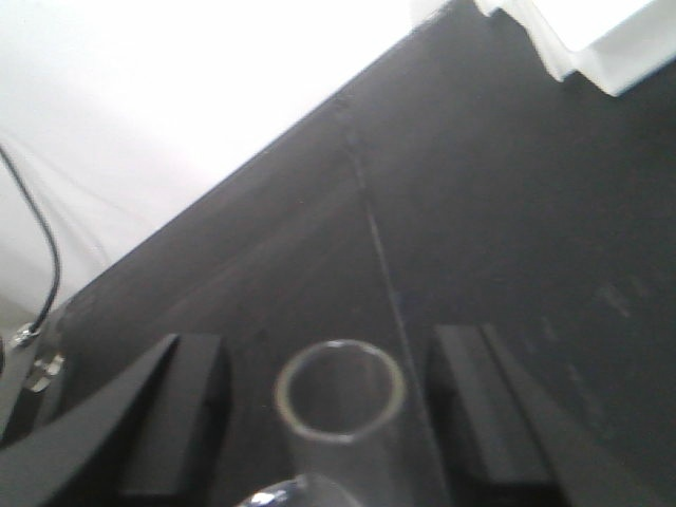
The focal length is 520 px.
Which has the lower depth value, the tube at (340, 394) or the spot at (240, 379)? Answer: The tube at (340, 394).
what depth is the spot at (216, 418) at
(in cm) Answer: ~9.7 cm.
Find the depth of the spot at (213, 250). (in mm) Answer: ~542 mm.
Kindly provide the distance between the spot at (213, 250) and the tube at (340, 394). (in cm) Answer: ~42.0 cm.
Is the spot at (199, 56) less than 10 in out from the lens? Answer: No.
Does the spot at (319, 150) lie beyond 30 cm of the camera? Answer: Yes.
